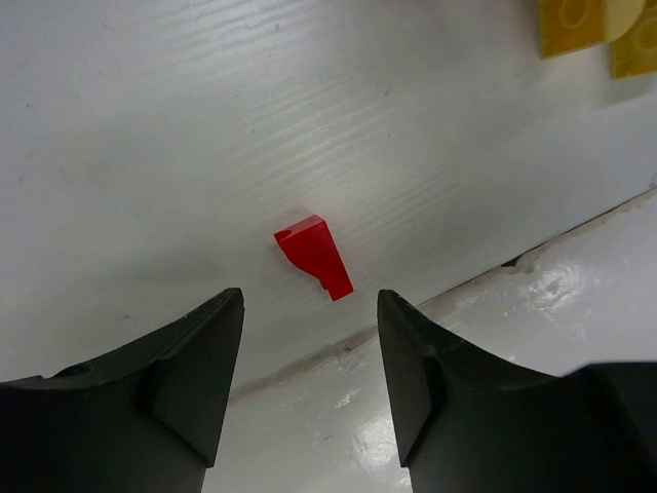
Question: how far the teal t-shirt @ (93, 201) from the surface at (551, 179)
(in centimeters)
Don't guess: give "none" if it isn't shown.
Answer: none

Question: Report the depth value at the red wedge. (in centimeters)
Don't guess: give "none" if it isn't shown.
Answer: 15.3 cm

